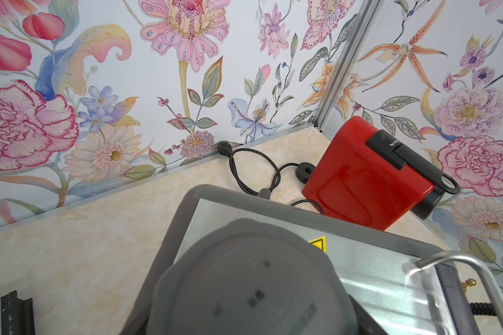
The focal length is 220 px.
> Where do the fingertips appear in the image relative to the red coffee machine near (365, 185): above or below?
below
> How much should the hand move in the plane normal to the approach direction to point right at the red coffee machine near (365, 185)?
right by 0.211 m and down by 0.095 m
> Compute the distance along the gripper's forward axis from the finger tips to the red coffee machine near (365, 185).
0.304 m
